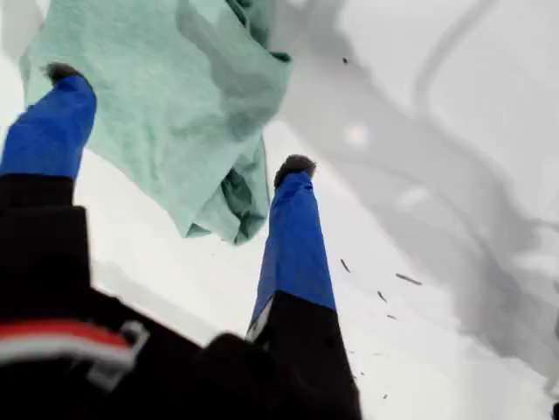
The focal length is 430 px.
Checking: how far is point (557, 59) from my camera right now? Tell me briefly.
The depth of point (557, 59) is 8.3 inches.

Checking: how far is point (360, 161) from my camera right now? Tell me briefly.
The depth of point (360, 161) is 11.2 inches.

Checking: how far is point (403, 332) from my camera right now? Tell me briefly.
The depth of point (403, 332) is 12.6 inches.

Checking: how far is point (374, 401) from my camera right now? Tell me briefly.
The depth of point (374, 401) is 14.1 inches.

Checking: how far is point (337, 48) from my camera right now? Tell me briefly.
The depth of point (337, 48) is 10.2 inches.

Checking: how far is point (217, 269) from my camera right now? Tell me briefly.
The depth of point (217, 269) is 15.4 inches.

